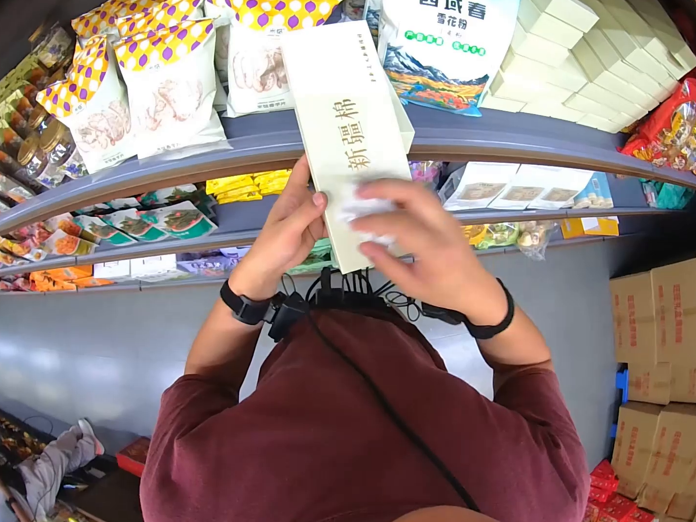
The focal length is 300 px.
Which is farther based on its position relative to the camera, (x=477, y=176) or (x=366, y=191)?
(x=477, y=176)

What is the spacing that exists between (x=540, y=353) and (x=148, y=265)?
1342 mm

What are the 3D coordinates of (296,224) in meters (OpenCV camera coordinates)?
(-0.050, -0.035, 0.286)

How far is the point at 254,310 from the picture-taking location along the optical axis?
353 mm

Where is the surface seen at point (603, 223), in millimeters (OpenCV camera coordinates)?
(1560, -215, 1327)

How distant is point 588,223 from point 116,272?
8.156ft

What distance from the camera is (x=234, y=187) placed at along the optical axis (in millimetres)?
760

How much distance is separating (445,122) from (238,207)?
64.2 centimetres

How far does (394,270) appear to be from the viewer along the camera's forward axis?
25.5cm

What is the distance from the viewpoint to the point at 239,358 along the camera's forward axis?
0.363 meters

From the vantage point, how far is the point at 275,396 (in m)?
0.244

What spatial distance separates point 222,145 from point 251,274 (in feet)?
0.695

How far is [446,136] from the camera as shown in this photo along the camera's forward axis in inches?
18.65

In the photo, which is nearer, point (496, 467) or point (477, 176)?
point (496, 467)

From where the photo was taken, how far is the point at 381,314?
53.6cm

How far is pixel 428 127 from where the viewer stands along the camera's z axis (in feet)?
1.511

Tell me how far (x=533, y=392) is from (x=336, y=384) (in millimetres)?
230

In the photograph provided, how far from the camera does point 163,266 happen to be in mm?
1082

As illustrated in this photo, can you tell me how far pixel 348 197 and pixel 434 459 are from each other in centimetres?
22.4

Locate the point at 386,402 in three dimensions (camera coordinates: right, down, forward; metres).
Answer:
(0.033, 0.125, 0.242)
